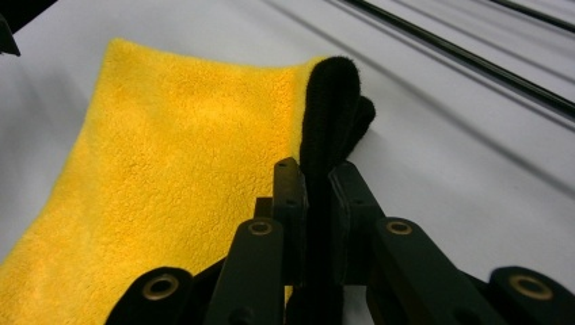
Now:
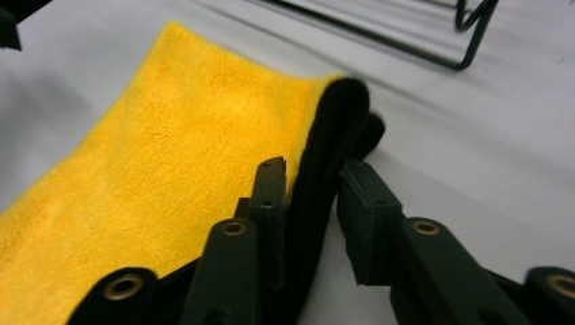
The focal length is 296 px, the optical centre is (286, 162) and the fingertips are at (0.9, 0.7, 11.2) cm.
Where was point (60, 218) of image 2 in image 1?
[50, 286]
